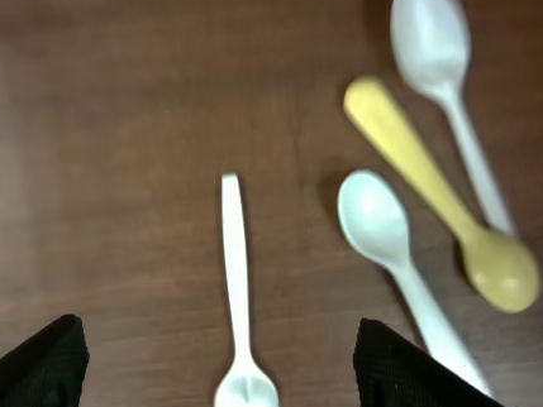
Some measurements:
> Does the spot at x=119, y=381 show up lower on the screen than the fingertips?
Yes.
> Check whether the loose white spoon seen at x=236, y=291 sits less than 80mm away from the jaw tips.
No.
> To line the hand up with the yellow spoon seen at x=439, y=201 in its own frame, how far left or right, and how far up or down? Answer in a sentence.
The sideways and vertical offset from the gripper's axis to the yellow spoon seen at x=439, y=201 is 120mm right and 28mm down.
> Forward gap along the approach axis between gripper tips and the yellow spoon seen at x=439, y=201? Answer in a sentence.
The approach-axis offset between the TCP and the yellow spoon seen at x=439, y=201 is 128mm.
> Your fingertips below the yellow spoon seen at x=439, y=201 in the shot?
Yes.
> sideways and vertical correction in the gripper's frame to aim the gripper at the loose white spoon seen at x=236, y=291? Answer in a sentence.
In the gripper's own frame, pointing the fingers straight at the loose white spoon seen at x=236, y=291 calls for a shift of 9mm right and 74mm down.
